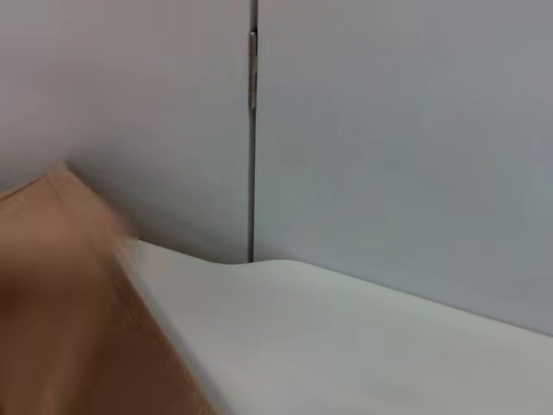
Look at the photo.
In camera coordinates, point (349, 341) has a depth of 32 cm.
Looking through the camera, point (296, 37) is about 27 cm away.
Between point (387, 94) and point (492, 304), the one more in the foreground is point (387, 94).
